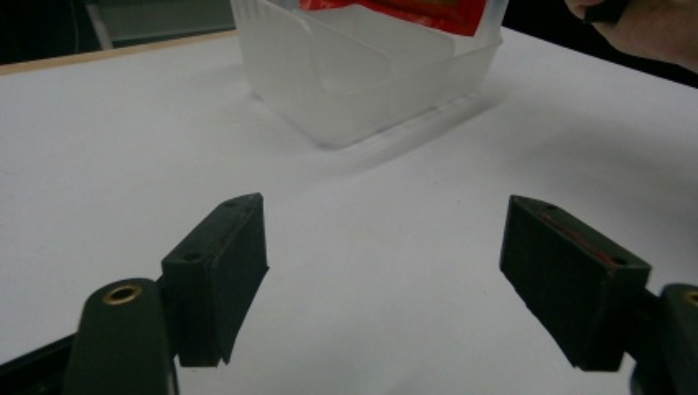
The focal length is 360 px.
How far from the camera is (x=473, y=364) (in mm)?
162

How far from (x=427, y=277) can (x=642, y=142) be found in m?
0.285

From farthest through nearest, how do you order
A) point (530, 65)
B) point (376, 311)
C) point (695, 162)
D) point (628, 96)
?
point (530, 65)
point (628, 96)
point (695, 162)
point (376, 311)

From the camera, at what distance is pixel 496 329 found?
176 mm

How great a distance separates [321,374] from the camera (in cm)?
15.4

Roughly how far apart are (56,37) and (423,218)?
1.824m

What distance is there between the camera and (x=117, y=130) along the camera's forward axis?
0.882 feet

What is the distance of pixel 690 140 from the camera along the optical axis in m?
0.341

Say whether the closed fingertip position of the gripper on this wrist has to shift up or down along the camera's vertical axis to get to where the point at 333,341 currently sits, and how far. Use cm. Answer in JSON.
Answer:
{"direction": "down", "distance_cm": 6.0}

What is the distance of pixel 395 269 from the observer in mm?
198

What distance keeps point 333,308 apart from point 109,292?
0.124 meters

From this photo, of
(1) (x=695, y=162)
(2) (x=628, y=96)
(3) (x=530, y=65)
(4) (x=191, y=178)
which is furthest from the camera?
(3) (x=530, y=65)

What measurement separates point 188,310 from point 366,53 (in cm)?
24.4

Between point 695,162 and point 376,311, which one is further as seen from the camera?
point 695,162

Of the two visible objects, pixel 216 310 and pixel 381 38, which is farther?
pixel 381 38

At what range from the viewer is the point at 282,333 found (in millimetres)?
166

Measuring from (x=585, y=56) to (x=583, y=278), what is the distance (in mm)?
558

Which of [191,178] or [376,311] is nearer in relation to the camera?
[376,311]

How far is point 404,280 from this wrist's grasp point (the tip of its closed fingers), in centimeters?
9.2

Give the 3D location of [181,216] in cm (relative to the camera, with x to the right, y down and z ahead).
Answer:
(-9.9, 1.2, 21.3)

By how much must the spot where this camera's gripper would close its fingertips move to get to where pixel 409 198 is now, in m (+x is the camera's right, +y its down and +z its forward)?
(0.031, -0.006, 0.130)

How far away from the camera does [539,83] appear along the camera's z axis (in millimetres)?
410

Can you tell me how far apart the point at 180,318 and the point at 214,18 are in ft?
6.164

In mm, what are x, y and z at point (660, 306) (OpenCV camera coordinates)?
(56, 20, 63)

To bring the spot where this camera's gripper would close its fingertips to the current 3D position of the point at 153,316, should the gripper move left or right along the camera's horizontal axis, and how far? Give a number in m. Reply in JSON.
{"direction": "left", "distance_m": 0.042}

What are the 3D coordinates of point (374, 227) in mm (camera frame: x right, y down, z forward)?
(17, 19, 220)

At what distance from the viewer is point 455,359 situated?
16.3 cm
